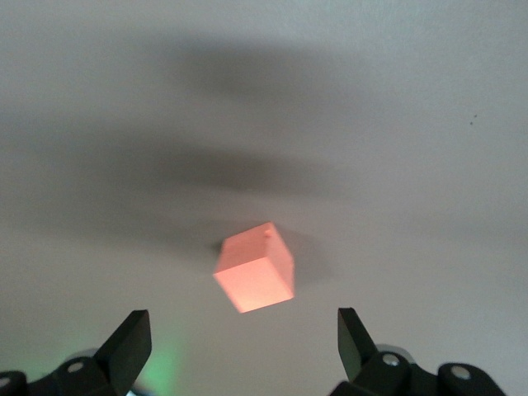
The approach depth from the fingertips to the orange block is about 14.9 centimetres.
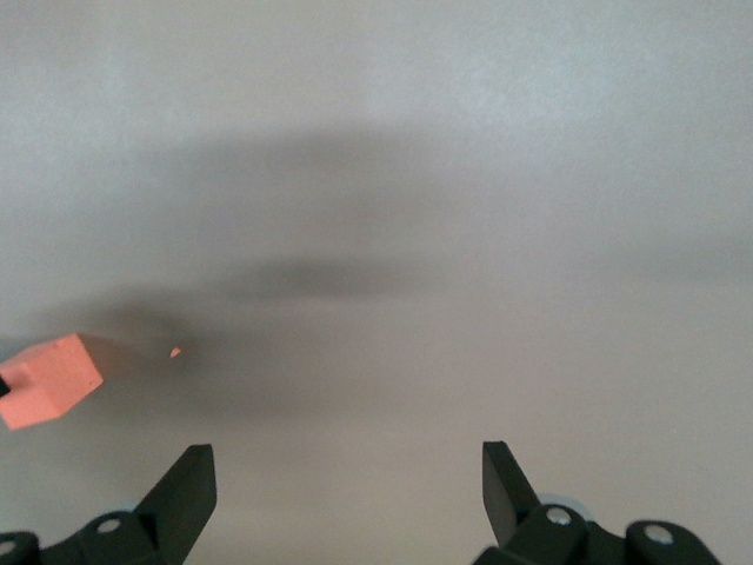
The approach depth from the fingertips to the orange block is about 25.7 centimetres.
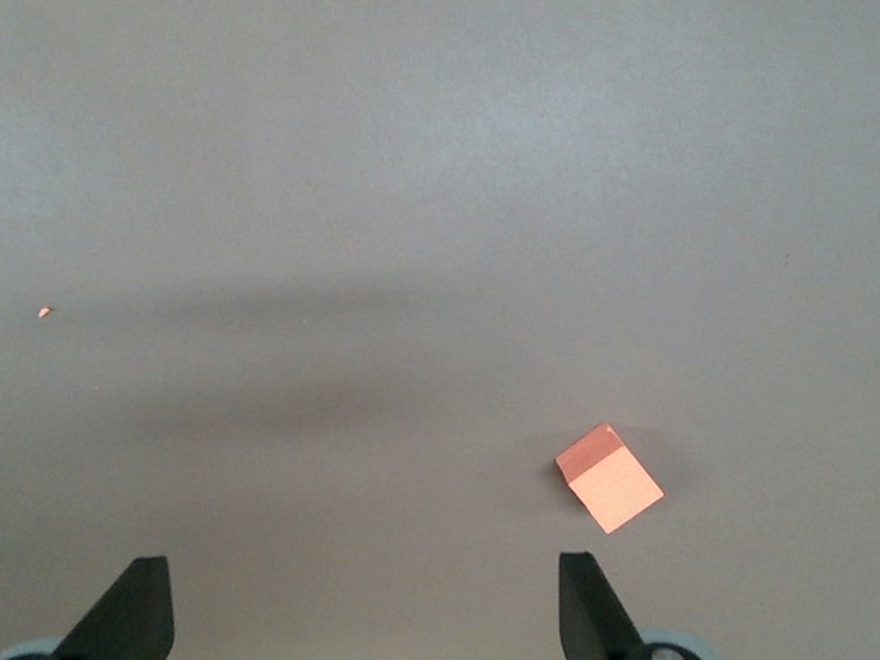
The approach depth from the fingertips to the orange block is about 38.6 centimetres.
